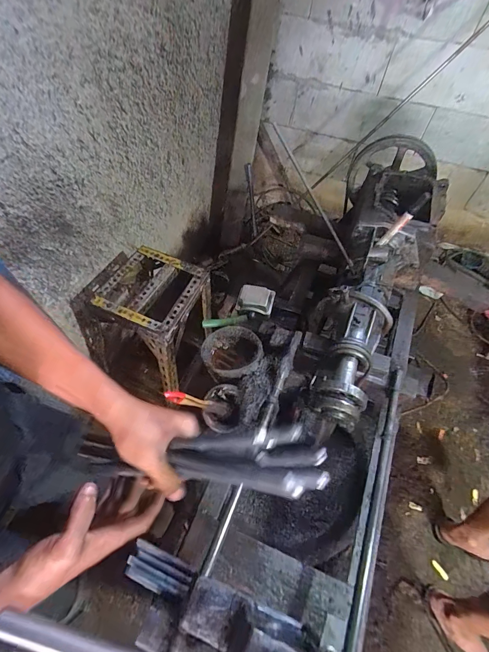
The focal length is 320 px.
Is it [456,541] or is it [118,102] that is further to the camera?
[456,541]

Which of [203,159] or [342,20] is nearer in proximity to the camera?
[342,20]

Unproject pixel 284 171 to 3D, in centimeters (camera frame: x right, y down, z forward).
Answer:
(21.8, -84.5, 172.7)

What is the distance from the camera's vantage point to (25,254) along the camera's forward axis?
767mm

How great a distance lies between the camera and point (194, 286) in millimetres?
918

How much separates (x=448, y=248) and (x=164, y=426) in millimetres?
1880

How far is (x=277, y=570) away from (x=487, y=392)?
4.307 feet

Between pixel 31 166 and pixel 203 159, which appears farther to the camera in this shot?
pixel 203 159

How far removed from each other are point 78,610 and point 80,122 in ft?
4.369

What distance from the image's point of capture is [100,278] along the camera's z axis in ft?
3.474

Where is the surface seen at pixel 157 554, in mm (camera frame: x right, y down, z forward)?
(-136, 358, 496)

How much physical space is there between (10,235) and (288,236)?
138.8cm

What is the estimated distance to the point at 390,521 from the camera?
109.7 cm

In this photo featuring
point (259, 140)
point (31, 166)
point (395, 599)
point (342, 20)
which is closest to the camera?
point (31, 166)

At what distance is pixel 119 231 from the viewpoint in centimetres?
107.1

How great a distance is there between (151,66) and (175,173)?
361 millimetres

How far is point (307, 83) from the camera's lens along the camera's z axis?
4.480 ft

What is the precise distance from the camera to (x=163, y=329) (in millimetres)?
817

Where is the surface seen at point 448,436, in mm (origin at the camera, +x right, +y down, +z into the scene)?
(810, 440, 1254)

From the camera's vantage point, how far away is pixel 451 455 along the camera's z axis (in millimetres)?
1224

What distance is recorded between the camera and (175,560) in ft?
1.613

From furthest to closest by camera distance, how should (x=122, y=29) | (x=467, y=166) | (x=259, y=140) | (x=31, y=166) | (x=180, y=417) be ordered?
(x=259, y=140)
(x=467, y=166)
(x=122, y=29)
(x=31, y=166)
(x=180, y=417)

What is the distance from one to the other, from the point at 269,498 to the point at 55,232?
98.0 centimetres
